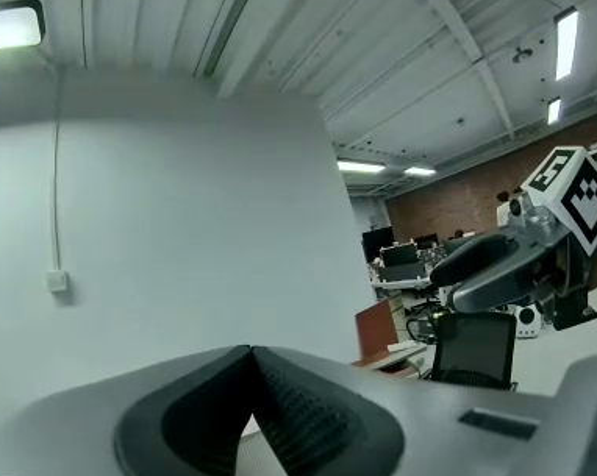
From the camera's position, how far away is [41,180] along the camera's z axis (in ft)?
2.29

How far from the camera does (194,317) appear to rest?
1.06 m

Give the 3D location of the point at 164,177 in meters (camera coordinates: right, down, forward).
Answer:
(-0.705, -0.330, 1.102)

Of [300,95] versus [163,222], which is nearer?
[163,222]

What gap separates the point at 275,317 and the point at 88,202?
118.8 centimetres

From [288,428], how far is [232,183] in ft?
4.56

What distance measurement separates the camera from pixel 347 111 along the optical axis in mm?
2437

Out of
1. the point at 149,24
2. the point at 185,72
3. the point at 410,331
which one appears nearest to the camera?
the point at 149,24

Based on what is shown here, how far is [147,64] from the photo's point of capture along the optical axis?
1.12m

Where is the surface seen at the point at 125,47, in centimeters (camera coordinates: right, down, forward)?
(-98.5, -117.3, 93.3)

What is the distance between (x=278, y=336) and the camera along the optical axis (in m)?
1.33

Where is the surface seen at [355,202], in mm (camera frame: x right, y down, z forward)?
(1342, -833, 5530)

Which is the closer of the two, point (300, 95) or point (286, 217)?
point (286, 217)

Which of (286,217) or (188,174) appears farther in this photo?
(286,217)

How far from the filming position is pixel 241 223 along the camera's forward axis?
52.45 inches

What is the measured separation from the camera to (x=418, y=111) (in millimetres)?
2772

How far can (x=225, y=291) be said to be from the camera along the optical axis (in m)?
1.20

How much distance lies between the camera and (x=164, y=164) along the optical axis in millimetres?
1112

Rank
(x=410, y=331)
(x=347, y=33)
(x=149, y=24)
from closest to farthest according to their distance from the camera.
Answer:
(x=149, y=24) < (x=347, y=33) < (x=410, y=331)

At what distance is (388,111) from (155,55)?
2.54 m

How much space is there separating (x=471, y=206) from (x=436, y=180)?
1.04m

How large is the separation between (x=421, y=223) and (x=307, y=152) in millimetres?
5102

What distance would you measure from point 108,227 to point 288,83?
176.5cm
